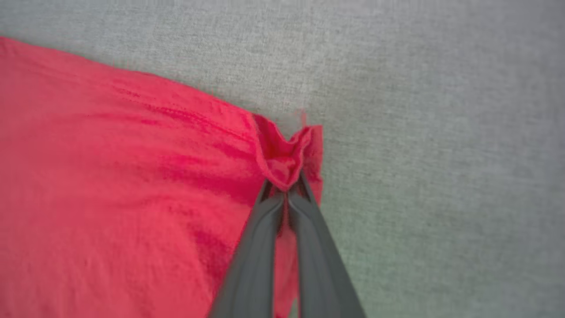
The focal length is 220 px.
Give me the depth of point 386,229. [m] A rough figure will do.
0.11m
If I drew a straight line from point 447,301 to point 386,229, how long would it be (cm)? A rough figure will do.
5cm
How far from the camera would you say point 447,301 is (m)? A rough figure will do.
0.11m
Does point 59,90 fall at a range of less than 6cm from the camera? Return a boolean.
false
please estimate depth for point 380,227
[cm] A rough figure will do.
11cm
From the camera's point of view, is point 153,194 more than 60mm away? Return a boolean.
true
